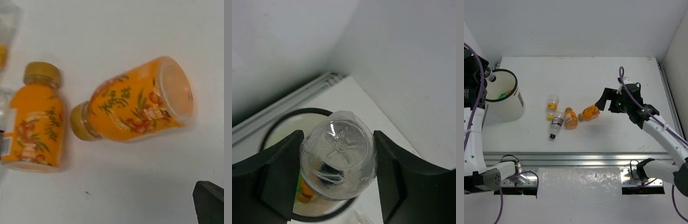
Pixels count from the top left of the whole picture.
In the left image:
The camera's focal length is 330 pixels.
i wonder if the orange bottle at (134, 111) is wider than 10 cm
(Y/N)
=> N
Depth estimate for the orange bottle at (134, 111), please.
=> 27.0 cm, roughly.
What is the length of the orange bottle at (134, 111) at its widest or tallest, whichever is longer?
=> Around 12.1 cm long.
